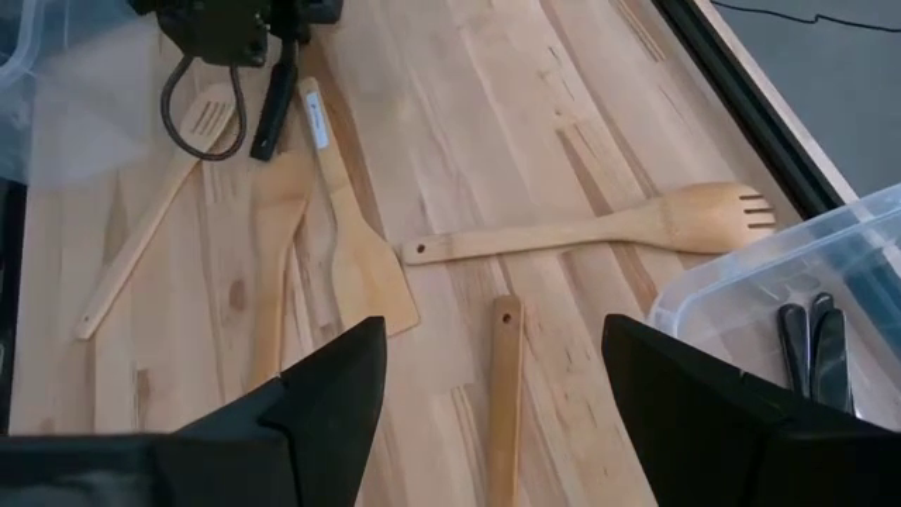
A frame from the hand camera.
**How far are the pincers' tips from the wooden utensil at (711, 217)? No need to be exact.**
~312 millimeters.

